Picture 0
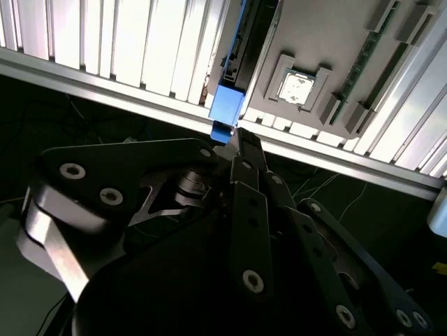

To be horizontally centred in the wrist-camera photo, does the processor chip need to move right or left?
left

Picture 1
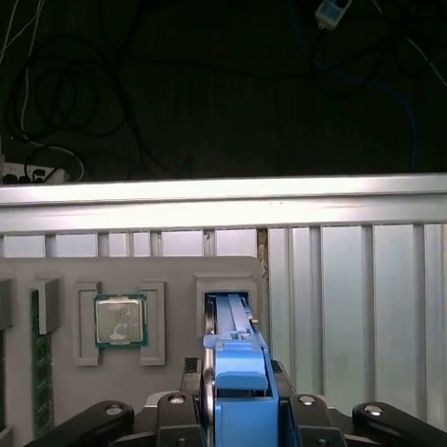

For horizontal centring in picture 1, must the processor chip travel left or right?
right

